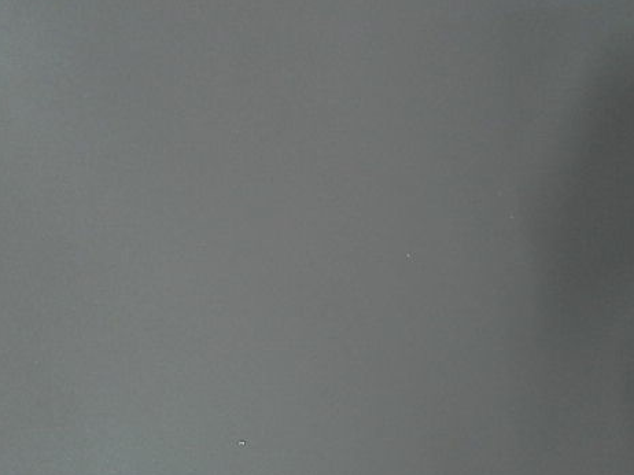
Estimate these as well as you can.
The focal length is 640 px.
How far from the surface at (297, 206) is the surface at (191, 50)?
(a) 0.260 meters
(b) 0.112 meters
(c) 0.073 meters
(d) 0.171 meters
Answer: b
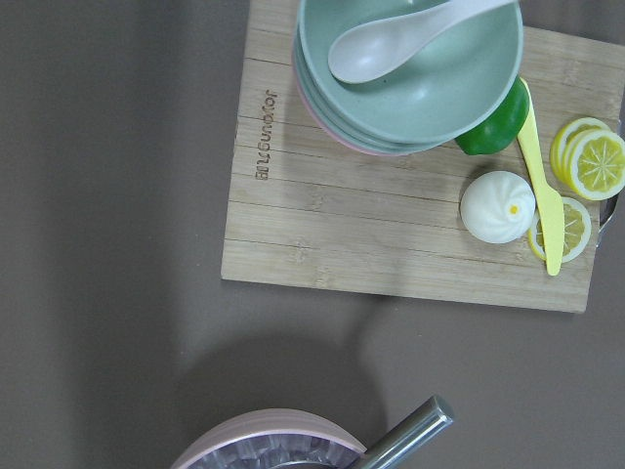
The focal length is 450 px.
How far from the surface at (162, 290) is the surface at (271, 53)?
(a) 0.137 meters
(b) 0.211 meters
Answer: b
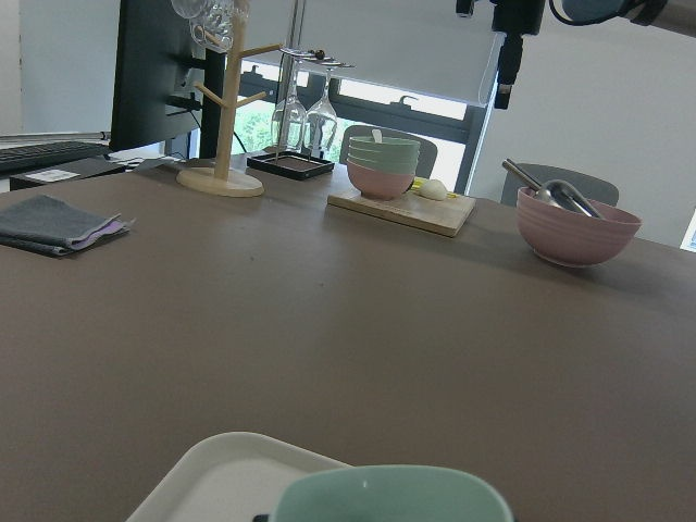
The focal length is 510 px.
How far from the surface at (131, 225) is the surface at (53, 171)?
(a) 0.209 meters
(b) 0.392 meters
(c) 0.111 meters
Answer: b
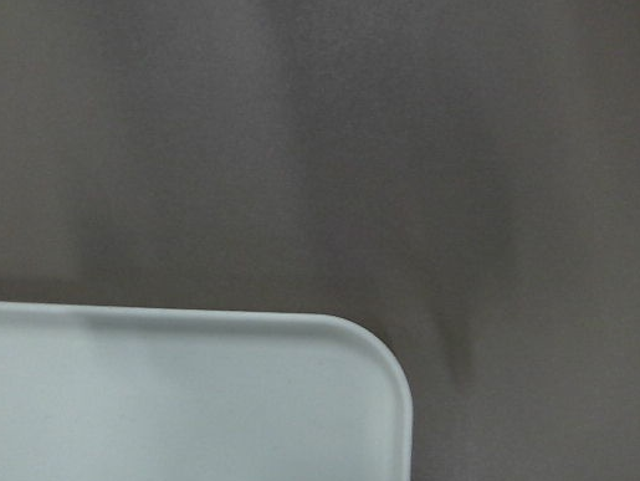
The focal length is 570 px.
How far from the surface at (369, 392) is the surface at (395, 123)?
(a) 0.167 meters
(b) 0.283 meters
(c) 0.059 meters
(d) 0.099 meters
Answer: d
